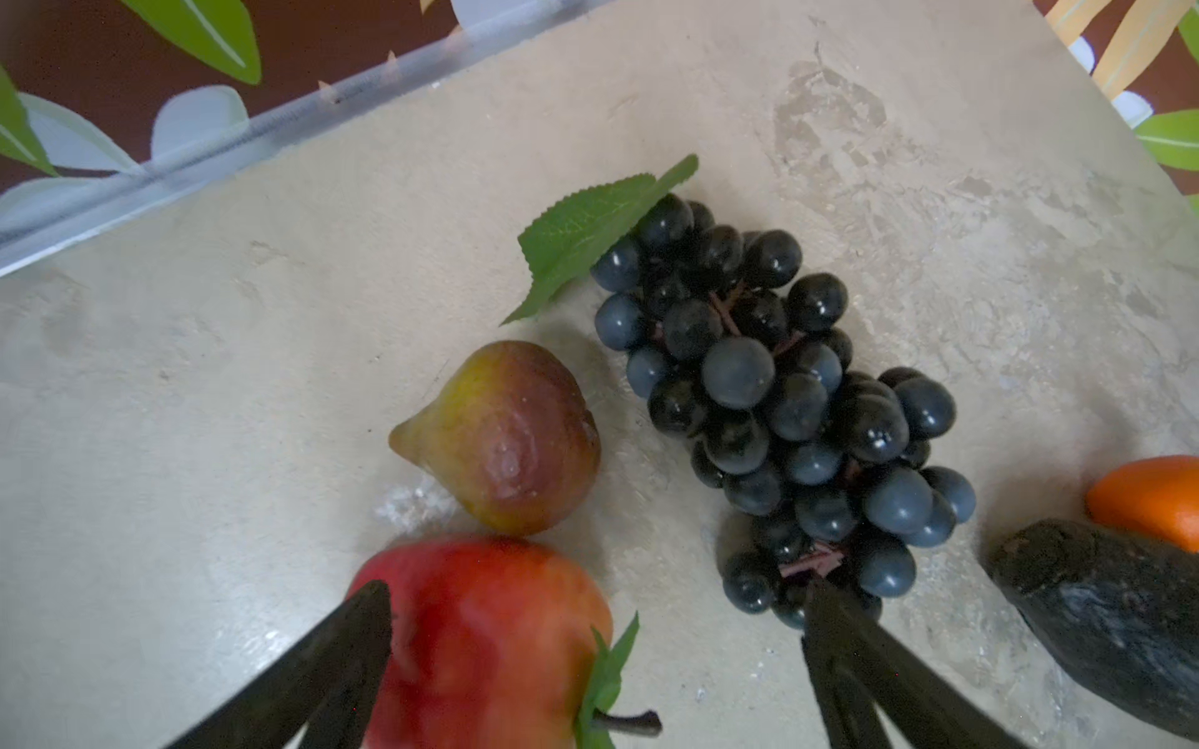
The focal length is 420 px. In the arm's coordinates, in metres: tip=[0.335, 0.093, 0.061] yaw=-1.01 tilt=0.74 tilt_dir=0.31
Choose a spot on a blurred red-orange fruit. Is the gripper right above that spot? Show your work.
Blurred red-orange fruit: at (486, 641)
Spot straight below the gripper: (584, 601)
Error right in the picture ≈ -0.023 m
Error up in the picture ≈ -0.005 m
Picture right, in the arm's axes = (cos(yaw), sin(yaw)) = (cos(-1.01), sin(-1.01)) = (0.532, -0.847)
Picture up, in the arm's axes = (-sin(yaw), cos(yaw)) = (0.847, 0.532)
Move = error right · picture right + error up · picture up = -0.023 · (0.532, -0.847) + (-0.005) · (0.847, 0.532) = (-0.016, 0.017) m
New position = tip + move = (0.335, 0.093) + (-0.016, 0.017) = (0.319, 0.110) m
Distance to move = √((-0.016)² + 0.017²) = 0.023 m
Lined up (within 0.02 m)? 0.023 ≥ 0.02, so no
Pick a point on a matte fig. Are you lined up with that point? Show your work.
Matte fig: at (499, 439)
Spot straight below the gripper: (584, 601)
Error right in the picture ≈ -0.022 m
Error up in the picture ≈ 0.036 m
Picture right, in the arm's axes = (cos(yaw), sin(yaw)) = (cos(-1.01), sin(-1.01)) = (0.532, -0.847)
Picture up, in the arm's axes = (-sin(yaw), cos(yaw)) = (0.847, 0.532)
Move = error right · picture right + error up · picture up = -0.022 · (0.532, -0.847) + 0.036 · (0.847, 0.532) = (0.019, 0.038) m
New position = tip + move = (0.335, 0.093) + (0.019, 0.038) = (0.354, 0.131) m
Distance to move = √(0.019² + 0.038²) = 0.042 m
Lined up (within 0.02 m)? 0.042 ≥ 0.02, so no
